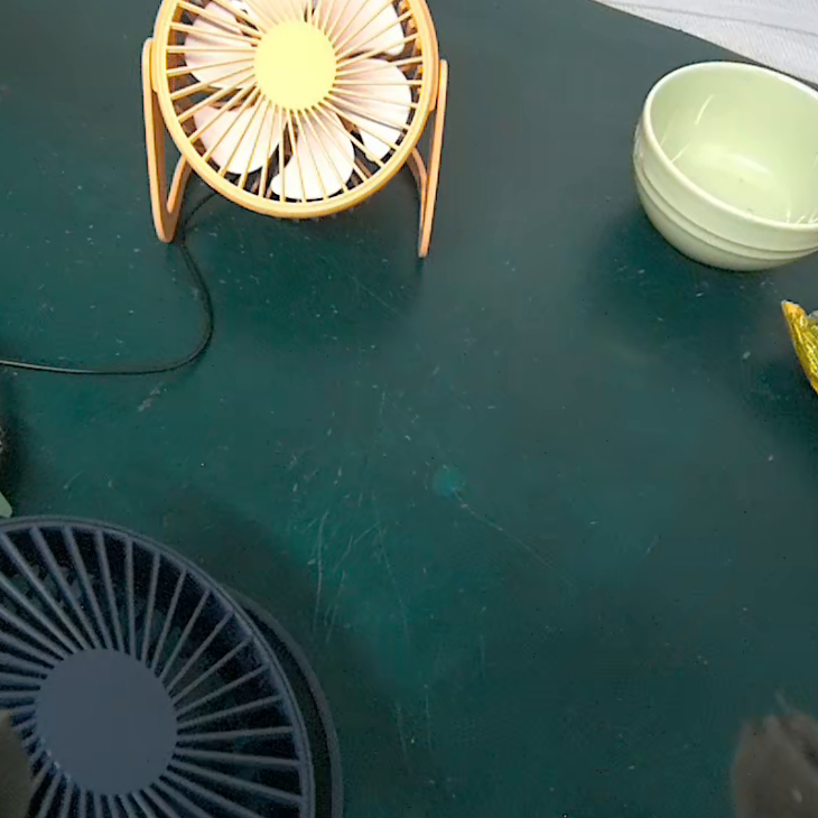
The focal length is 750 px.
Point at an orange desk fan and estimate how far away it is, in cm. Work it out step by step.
Location: (294, 73)
Edges: (142, 71), (445, 90)
Size in the image = √((445 - 142)² + (90 - 71)²) = 304 px
Real size ≈ 14.1 cm
Depth = focal length · real size / size in the image = 750 · 14.1 / 304 = 34.8 cm
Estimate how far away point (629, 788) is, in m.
0.280
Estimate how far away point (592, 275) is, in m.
0.423
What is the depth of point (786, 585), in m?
0.329
